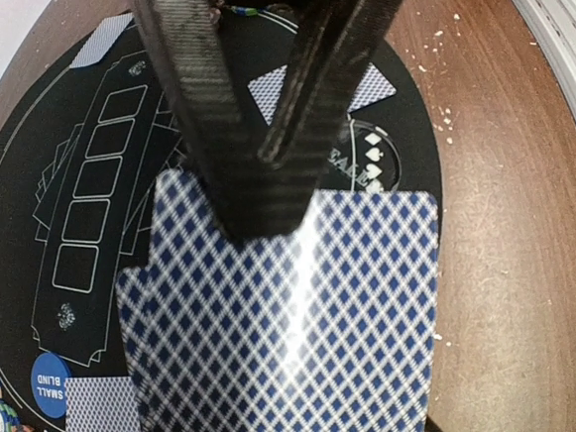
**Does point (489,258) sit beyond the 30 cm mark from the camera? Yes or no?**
No.

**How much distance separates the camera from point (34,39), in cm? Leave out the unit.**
39.6

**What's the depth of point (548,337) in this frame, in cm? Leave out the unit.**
13.3

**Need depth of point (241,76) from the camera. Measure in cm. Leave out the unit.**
23.1

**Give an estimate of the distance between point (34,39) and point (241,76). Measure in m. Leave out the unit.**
0.468

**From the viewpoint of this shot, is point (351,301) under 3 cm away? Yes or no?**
No.

